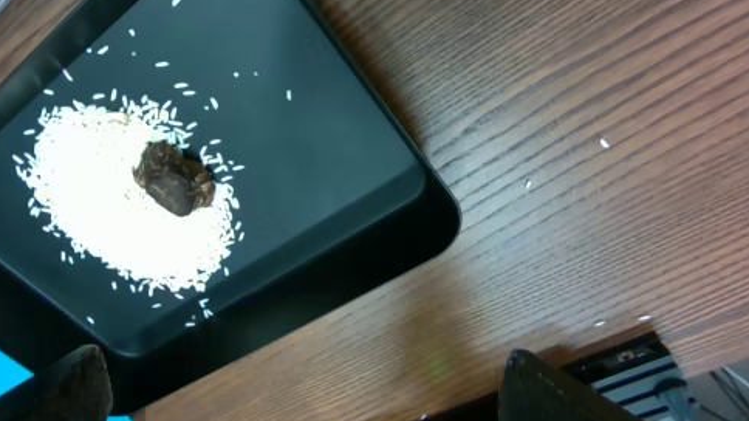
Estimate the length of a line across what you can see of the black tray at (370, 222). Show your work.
True span ~ 20.0 cm
Opposite edges: (29, 57), (295, 327)
Apparent span = sqrt((295 - 29)**2 + (327 - 57)**2) = 379 px
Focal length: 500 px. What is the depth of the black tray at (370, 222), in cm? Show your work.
Distance = focal length * true span / apparent span = 500 * 20.0 / 379 = 26.4 cm
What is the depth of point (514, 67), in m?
0.240
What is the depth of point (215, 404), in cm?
38.4
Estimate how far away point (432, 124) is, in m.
0.257
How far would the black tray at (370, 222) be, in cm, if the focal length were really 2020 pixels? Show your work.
Distance = focal length * true span / apparent span = 2020 * 20.0 / 379 = 106.6 cm
